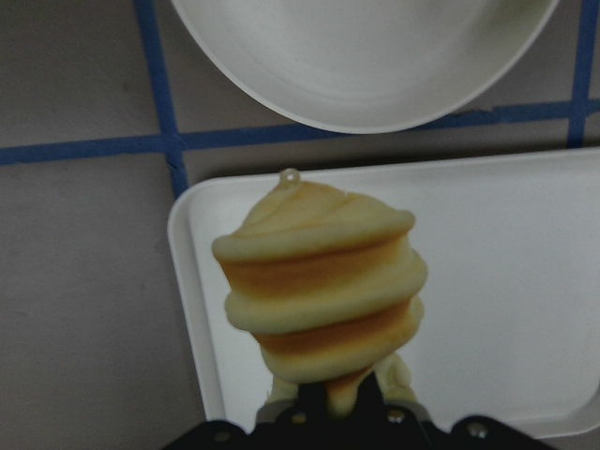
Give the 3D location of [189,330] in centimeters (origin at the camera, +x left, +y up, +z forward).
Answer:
(7.7, -7.3, 29.0)

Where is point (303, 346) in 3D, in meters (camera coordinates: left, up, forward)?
(0.001, -0.031, 0.109)

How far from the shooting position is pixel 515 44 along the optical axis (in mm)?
225

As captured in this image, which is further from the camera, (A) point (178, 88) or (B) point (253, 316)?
(A) point (178, 88)

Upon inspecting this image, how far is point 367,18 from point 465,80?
63 millimetres

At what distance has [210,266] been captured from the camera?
0.920 feet

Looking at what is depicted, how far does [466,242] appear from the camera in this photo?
28.2cm

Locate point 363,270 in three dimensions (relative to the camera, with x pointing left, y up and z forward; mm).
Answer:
(-14, -12, 107)

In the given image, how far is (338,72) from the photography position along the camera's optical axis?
9.41 inches

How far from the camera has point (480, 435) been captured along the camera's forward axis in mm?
102

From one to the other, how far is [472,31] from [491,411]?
0.275 metres

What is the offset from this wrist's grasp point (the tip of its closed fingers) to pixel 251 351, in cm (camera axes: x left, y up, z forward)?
(4.9, -3.1, 14.7)

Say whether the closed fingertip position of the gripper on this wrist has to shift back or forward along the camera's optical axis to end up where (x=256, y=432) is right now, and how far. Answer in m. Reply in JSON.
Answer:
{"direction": "back", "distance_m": 0.046}

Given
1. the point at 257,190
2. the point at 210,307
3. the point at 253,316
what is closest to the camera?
the point at 253,316

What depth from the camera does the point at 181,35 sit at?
23.3cm

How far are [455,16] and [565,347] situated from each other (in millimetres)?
245

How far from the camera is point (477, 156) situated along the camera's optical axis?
0.863ft

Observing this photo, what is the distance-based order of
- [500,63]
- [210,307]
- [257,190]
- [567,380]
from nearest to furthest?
1. [500,63]
2. [257,190]
3. [210,307]
4. [567,380]

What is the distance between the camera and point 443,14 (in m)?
0.231

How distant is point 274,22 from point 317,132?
0.208ft

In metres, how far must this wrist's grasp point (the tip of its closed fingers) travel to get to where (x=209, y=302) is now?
0.150

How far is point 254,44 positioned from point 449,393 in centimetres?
27.9

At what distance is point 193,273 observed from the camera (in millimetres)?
278

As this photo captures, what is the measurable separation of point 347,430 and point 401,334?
0.095 feet

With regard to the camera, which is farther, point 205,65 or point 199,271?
point 199,271

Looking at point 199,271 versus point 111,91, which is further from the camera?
point 199,271

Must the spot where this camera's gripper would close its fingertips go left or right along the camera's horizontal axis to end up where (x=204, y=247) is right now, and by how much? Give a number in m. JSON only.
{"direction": "left", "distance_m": 0.075}
